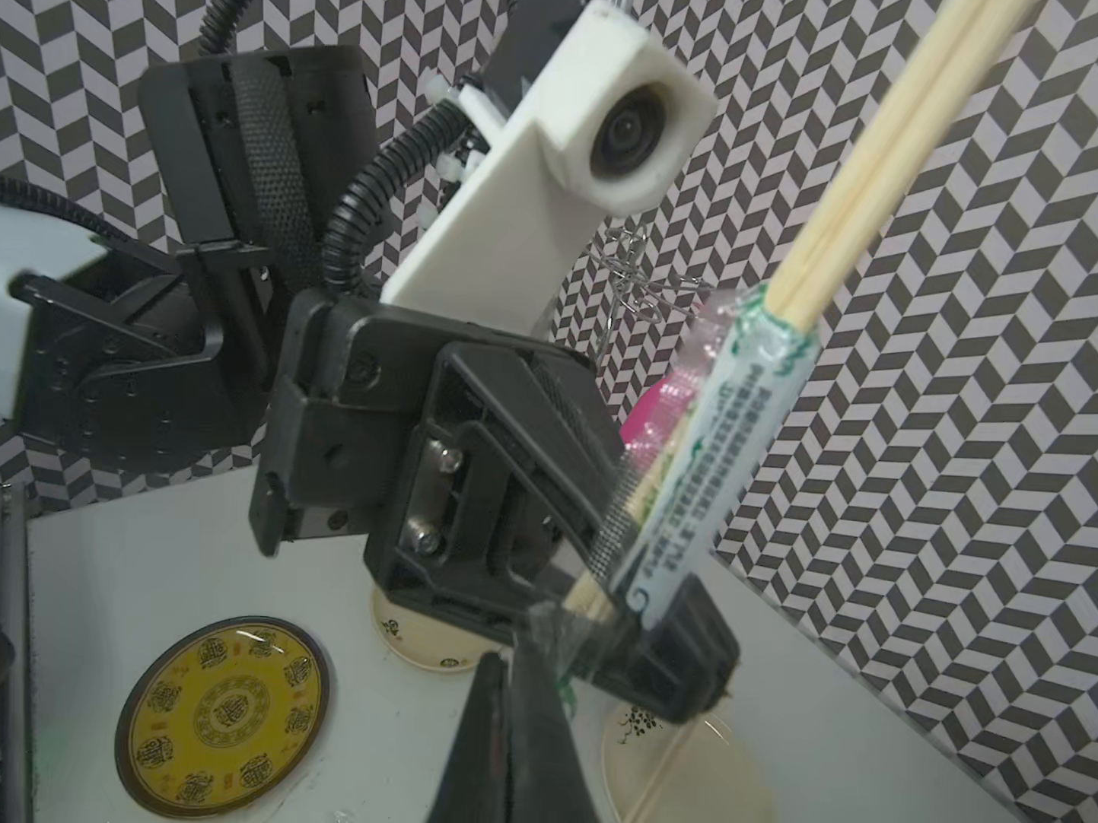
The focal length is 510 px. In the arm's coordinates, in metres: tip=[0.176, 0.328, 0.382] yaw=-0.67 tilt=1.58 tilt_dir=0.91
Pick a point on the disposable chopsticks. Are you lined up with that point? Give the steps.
Disposable chopsticks: pixel (898, 124)
Going straight down, the gripper lands: below the image
Gap right in the image ≈ 0.040 m
Gap up in the image ≈ 0.017 m
Image right, in the arm's axes = (cos(yaw), sin(yaw)) = (cos(-0.67), sin(-0.67)) = (0.784, -0.621)
Image up, in the arm's axes = (-sin(yaw), cos(yaw)) = (0.621, 0.784)
Move = gap right × image right + gap up × image up = 0.040 × (0.784, -0.621) + 0.017 × (0.621, 0.784) = (0.042, -0.012) m
Goal = tip + move = (0.176, 0.328) + (0.042, -0.012) = (0.218, 0.316) m
Distance to move = √(0.042² + (-0.012)²) = 0.044 m
Lined up (within 0.02 m)? 0.044 ≥ 0.02, so no
